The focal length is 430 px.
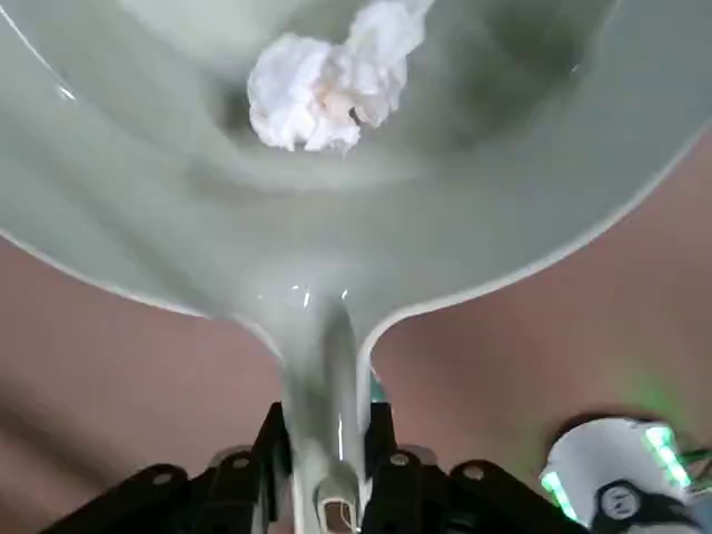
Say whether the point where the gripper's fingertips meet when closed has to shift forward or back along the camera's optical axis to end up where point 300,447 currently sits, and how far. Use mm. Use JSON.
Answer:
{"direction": "back", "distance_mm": 23}

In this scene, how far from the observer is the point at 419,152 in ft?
0.589

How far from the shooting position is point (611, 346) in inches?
21.23

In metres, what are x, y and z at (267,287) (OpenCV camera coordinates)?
(-0.033, 0.007, 0.157)

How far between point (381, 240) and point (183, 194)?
0.260 feet

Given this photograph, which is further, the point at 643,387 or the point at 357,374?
the point at 643,387

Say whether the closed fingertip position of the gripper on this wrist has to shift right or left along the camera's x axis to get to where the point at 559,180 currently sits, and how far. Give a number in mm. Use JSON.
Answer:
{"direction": "right", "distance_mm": 76}

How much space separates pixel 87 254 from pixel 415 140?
0.416ft

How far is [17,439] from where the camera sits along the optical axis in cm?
69.0

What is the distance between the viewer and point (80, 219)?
5.40 inches

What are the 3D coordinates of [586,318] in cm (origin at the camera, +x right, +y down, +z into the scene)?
(28.0, 6.1, 52.4)

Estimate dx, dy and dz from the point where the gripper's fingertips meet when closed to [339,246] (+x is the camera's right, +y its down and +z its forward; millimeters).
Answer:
(2, -63, 13)

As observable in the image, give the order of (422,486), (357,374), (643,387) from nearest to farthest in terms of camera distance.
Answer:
1. (422,486)
2. (357,374)
3. (643,387)

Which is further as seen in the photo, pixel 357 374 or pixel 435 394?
pixel 435 394

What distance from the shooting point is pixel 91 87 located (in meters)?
0.162

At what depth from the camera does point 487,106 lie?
0.561 feet

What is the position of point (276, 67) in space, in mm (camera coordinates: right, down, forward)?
(-31, -78, 166)

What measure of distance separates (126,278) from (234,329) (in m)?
0.452

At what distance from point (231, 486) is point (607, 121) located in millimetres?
153

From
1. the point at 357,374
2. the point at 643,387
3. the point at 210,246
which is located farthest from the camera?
the point at 643,387

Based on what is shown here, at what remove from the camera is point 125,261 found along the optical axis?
0.136 metres

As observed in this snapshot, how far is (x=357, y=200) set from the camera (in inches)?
7.03

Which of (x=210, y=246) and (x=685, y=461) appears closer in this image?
(x=210, y=246)

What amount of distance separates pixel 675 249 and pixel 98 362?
752mm

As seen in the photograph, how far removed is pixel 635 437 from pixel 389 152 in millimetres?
581

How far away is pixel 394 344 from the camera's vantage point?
1.847ft

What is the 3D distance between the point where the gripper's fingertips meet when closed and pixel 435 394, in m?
0.471
